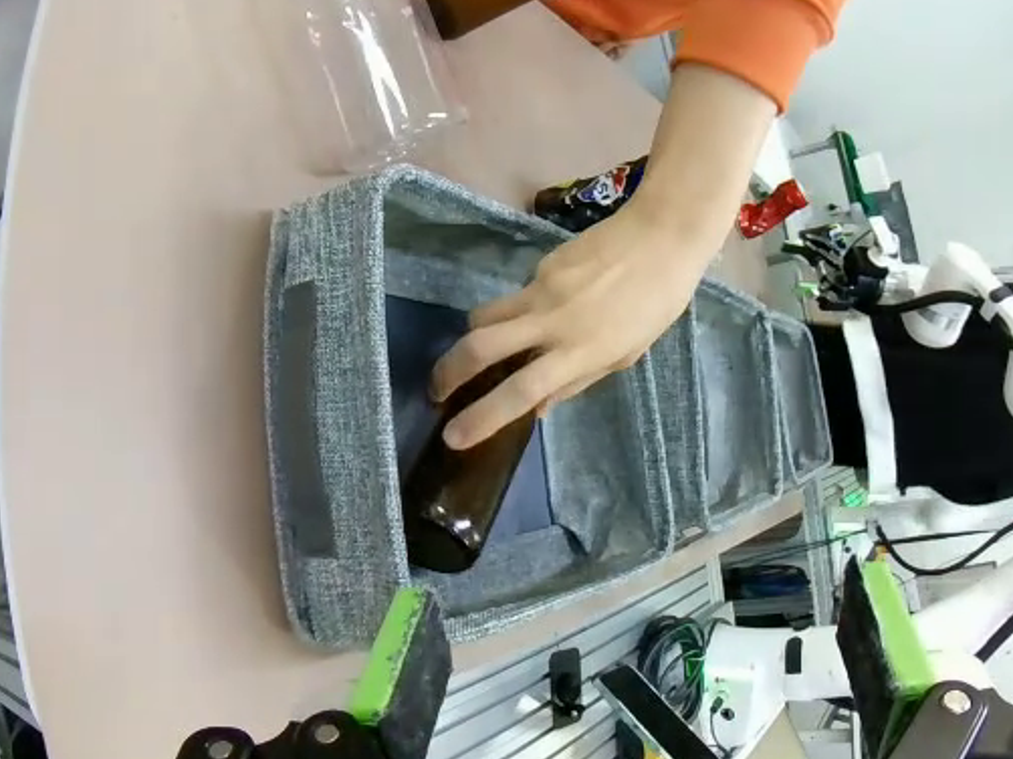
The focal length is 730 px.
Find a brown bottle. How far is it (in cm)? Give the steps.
Location: (455, 491)
Opposite edges: (429, 442), (512, 478)
Span in the image = sqrt((512 - 429)^2 + (478 - 442)^2) = 90 px
Real span ≈ 5.2 cm
Distance = focal length * real span / span in the image = 730 * 5.2 / 90 = 42.2 cm
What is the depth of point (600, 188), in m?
0.563
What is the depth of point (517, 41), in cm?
63.2
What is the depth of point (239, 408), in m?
0.339
